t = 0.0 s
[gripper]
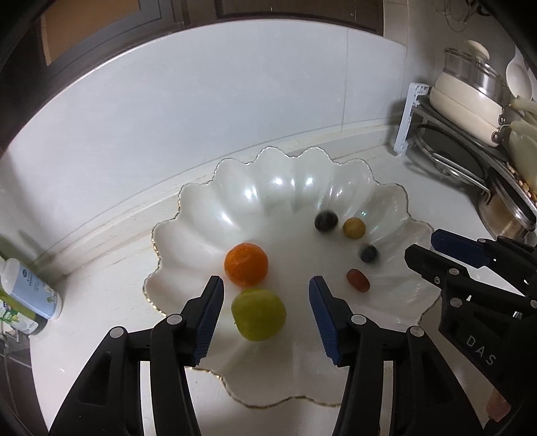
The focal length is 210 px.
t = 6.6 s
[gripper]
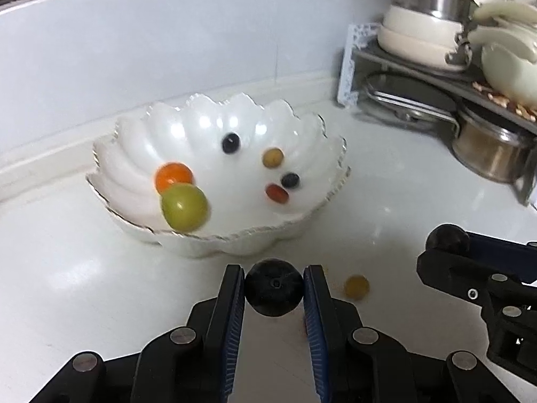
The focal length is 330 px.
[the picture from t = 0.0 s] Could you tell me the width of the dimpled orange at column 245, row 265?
About 0.045 m across.
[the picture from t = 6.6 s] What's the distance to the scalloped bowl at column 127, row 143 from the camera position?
0.383 m, roughly.
